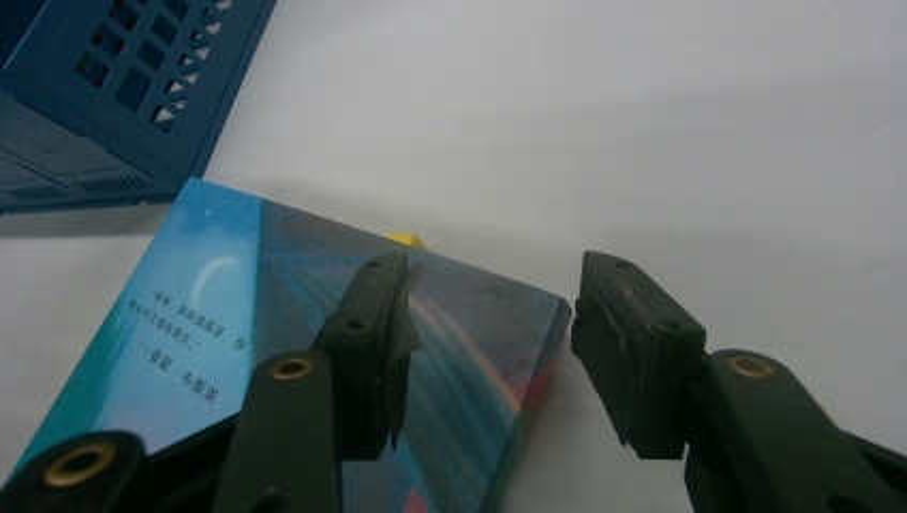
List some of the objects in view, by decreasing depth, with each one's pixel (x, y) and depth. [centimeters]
blue plastic basket: [103, 101]; 21.4 cm
blue book: [232, 281]; 16.3 cm

